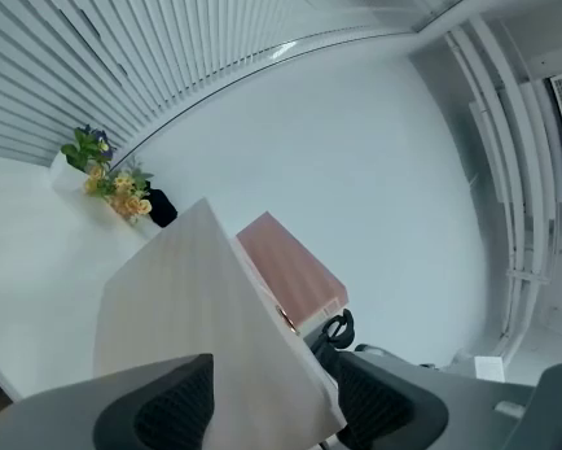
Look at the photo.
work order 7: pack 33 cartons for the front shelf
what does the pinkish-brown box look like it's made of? cardboard, by the look of it
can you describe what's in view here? a wide, tilted view shows a pale panel or box in front, with a pinkish-brown box and something black with a loop beside it on a white surface. yellow and purple flowers sit over by some white slatted blinds, and there are white pipes or rails on the right. dark gripper fingers show along the bottom edge.
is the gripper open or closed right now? it looks open
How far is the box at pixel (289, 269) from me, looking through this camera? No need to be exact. 29 cm
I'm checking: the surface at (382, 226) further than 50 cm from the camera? yes
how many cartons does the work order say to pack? it says to pack 33 cartons.
